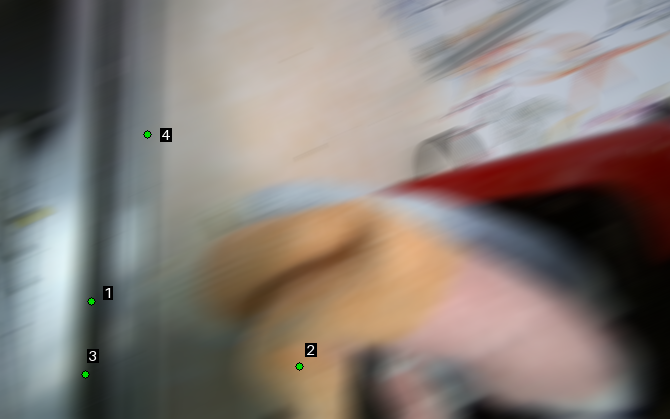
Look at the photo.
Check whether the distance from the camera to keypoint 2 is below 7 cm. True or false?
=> True
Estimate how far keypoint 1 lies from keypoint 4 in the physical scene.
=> 6.5 cm
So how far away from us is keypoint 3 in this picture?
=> 7.7 cm
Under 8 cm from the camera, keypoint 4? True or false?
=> False
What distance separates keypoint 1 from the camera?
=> 8.2 cm
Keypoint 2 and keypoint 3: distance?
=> 8.0 cm
